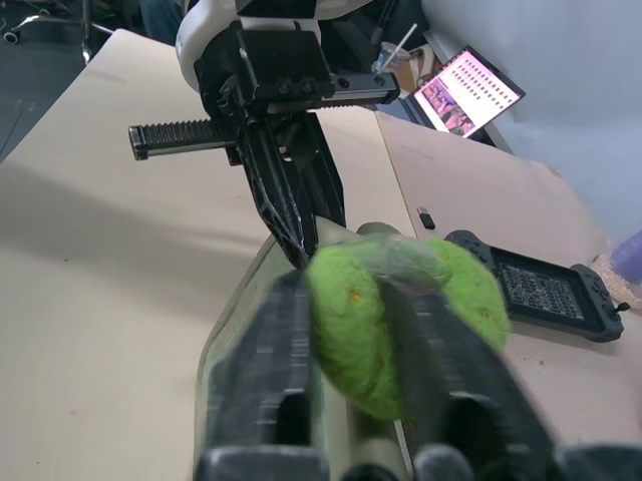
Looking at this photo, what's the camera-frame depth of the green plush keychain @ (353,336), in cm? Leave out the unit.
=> 8.8
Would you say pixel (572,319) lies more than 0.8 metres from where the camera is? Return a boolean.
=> False
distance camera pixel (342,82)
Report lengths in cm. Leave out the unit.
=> 17.0
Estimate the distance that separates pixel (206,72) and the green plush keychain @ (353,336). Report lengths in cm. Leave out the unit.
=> 14.0
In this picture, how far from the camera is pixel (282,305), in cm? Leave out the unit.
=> 8.2
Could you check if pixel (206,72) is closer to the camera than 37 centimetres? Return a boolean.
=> True
